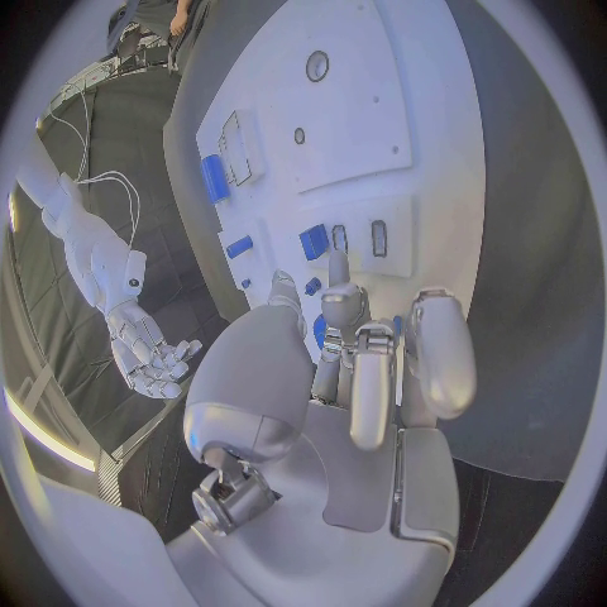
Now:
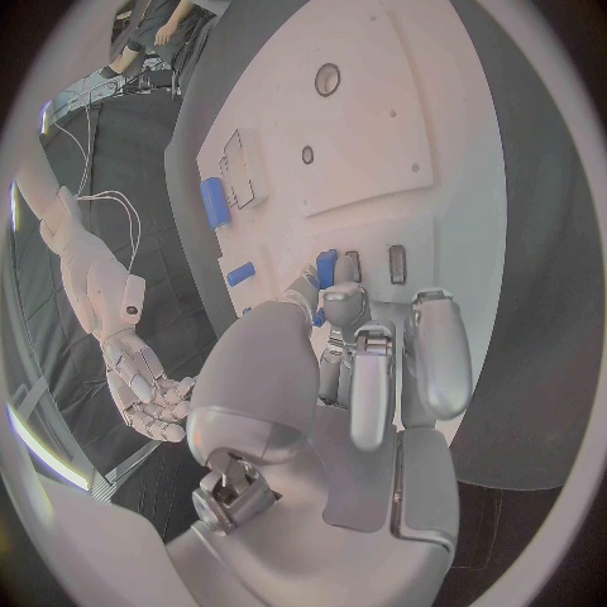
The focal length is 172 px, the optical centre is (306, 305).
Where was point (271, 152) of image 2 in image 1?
[266, 132]
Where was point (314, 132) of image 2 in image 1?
[305, 115]
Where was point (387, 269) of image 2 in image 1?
[370, 243]
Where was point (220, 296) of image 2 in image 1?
[220, 269]
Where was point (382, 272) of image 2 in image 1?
[365, 245]
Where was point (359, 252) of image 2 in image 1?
[345, 226]
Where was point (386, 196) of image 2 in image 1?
[369, 175]
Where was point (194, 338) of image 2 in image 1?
[195, 312]
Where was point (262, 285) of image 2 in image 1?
[259, 256]
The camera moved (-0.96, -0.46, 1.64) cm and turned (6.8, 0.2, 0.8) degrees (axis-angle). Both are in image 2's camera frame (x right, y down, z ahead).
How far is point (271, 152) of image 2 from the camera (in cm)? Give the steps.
Match in image 1: (266, 132)
Lens distortion: too large to triangulate
Depth by eye ≈ 14.9 cm
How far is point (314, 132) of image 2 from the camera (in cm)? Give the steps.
Match in image 1: (305, 115)
Lens distortion: too large to triangulate
Depth by eye ≈ 11.2 cm
